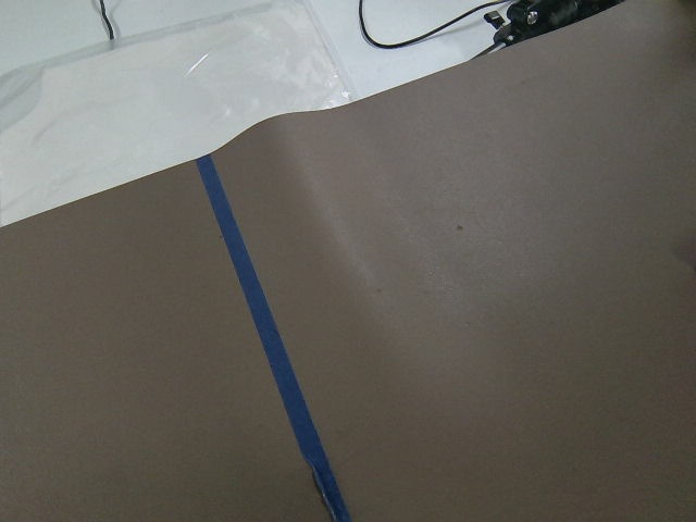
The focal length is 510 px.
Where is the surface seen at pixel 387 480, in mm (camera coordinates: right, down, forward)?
(18, 98, 229)

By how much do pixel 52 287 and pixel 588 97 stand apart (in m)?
0.35

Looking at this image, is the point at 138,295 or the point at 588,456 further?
the point at 138,295

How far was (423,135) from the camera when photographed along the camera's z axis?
323 mm

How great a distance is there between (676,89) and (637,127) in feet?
0.15

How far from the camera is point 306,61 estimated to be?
0.51m

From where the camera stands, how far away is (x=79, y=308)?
10.98 inches

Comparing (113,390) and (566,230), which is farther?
(566,230)

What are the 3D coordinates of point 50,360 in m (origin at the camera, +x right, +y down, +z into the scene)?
(-0.157, 0.051, 0.266)

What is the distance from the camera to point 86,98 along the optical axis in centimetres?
49.8

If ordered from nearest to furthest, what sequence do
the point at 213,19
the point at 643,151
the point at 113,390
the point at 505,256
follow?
the point at 113,390 → the point at 505,256 → the point at 643,151 → the point at 213,19

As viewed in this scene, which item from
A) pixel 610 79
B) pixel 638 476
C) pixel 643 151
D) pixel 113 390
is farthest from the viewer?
pixel 610 79

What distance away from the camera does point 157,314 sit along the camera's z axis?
0.901 ft

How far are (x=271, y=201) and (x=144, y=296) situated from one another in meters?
0.09

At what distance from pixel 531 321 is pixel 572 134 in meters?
0.13

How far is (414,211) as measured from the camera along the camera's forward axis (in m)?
0.30

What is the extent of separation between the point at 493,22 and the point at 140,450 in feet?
1.49

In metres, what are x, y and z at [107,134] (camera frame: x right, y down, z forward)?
(-0.227, -0.122, 0.475)

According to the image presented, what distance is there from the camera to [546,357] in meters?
0.25

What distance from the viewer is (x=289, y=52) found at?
0.52 metres

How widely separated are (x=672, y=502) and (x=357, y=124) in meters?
0.26

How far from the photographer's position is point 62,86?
20.02 inches

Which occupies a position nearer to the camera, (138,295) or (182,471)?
(182,471)
